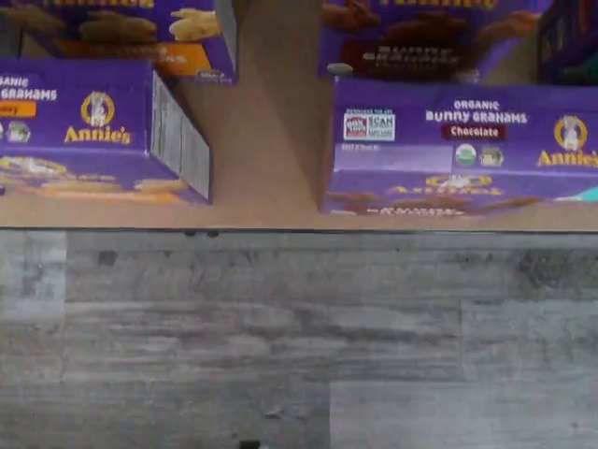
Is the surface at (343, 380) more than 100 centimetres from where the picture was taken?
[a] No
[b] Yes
a

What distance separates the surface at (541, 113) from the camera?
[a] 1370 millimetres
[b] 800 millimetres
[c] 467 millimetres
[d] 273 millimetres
d

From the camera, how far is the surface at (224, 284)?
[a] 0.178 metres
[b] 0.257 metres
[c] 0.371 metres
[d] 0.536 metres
d

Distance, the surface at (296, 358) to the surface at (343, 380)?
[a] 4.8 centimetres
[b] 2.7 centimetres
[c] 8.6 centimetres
a

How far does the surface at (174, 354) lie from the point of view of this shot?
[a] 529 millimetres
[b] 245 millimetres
a

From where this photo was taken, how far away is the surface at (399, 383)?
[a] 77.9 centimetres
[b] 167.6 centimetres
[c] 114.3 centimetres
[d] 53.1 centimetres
d

